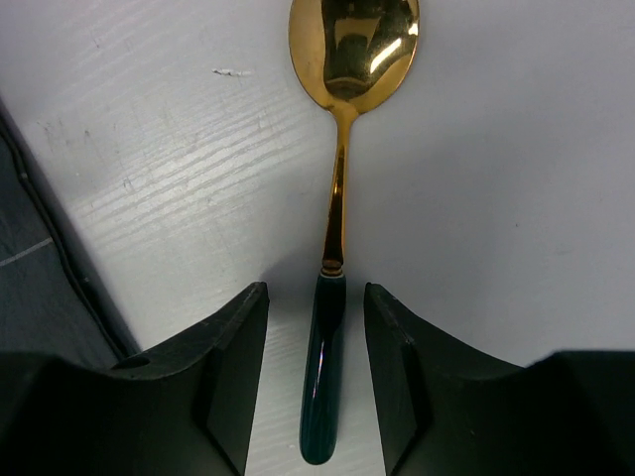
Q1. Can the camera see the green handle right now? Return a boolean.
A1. true

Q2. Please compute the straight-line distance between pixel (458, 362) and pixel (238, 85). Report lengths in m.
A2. about 0.109 m

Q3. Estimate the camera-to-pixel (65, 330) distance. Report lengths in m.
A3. about 0.157 m

